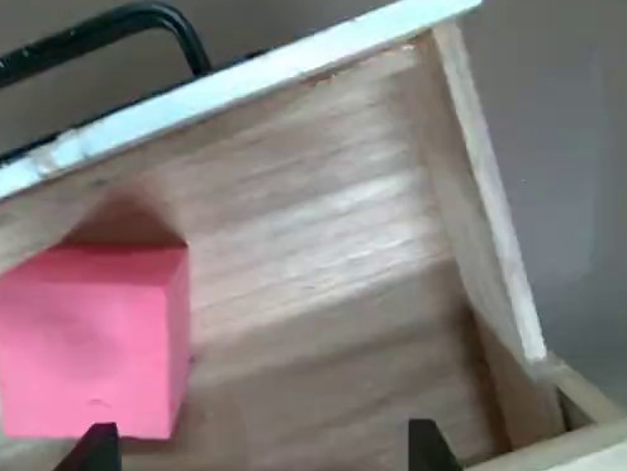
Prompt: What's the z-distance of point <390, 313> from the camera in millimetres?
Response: 238 mm

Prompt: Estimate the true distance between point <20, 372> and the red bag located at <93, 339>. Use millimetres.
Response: 28 mm

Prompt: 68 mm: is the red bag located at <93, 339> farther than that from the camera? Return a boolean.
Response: true

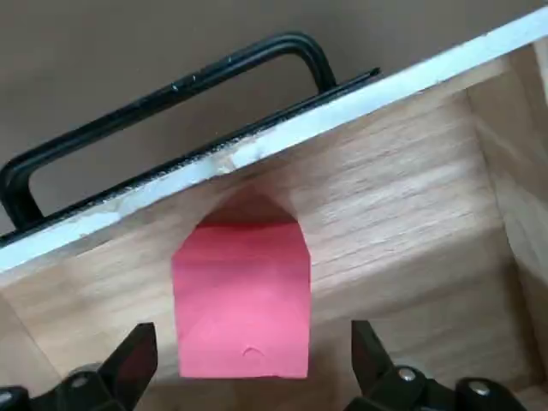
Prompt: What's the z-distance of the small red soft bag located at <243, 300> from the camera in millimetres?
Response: 140 mm

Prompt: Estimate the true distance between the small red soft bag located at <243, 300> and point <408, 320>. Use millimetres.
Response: 128 mm

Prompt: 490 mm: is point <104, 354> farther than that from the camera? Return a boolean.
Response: false

